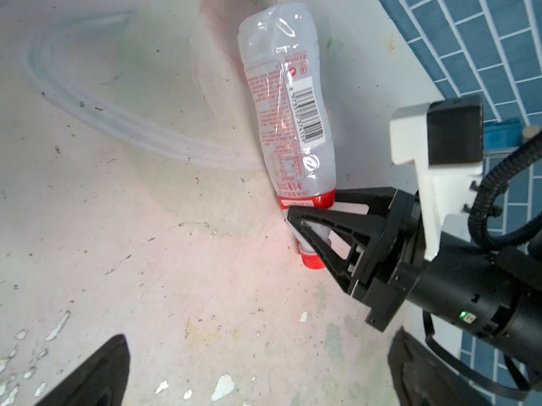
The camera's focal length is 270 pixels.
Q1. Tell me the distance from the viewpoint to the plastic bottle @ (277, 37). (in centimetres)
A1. 18.5

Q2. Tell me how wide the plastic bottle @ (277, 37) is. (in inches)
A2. 2.0

